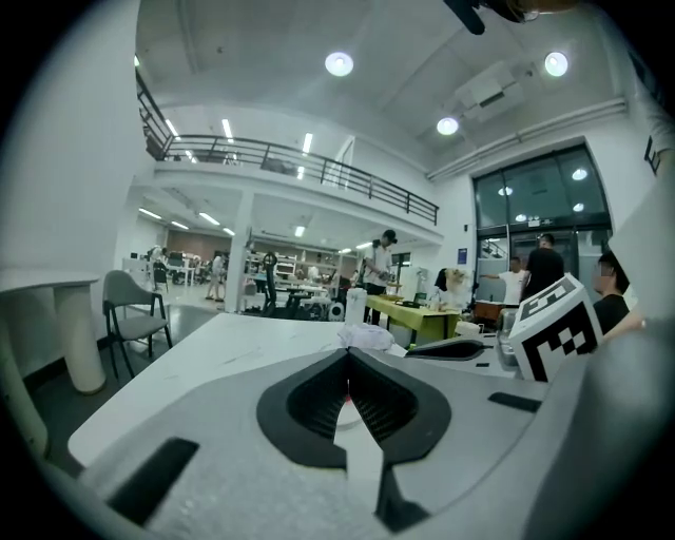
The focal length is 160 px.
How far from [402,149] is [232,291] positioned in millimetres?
5659

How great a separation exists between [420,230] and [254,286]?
4309 mm

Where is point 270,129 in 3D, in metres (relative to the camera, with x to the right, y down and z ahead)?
(-2.310, -4.577, 3.914)

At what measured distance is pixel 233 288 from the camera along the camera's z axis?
2.521 meters

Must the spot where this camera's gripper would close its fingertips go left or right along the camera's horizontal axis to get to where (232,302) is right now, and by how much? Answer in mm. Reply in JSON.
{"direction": "left", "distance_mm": 1966}

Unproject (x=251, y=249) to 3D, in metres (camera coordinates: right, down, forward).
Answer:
(-1.772, -0.405, 2.878)

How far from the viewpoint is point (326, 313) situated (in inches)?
119.41

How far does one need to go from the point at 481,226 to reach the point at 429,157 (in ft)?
9.147

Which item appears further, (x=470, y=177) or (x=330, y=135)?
(x=330, y=135)

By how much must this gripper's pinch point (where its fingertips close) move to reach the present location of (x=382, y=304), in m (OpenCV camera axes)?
(0.437, 0.324, 1.591)

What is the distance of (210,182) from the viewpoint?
7.447 feet

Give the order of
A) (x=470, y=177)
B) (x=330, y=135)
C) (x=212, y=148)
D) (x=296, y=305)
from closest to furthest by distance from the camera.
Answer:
1. (x=296, y=305)
2. (x=212, y=148)
3. (x=470, y=177)
4. (x=330, y=135)

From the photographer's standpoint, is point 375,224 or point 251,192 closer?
point 251,192

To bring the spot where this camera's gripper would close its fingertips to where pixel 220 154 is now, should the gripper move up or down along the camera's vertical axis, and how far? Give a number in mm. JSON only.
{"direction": "up", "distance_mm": 2596}

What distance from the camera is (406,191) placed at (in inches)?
157.11

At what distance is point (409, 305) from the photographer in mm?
1577

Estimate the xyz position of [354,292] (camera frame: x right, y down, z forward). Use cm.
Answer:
(5.5, 9.5, 65.8)

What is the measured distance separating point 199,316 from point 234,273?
1192 mm

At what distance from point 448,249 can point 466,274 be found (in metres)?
1.026

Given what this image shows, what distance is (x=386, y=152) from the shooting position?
12.964 ft

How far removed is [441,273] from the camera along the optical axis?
4.005 meters

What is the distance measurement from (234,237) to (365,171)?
11.342 ft

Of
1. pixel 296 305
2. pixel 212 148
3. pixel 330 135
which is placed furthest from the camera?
pixel 330 135

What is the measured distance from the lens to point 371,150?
380.6 centimetres

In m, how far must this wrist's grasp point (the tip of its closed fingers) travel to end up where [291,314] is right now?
1.621

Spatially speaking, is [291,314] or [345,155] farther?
[345,155]

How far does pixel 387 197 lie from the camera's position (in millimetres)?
3966
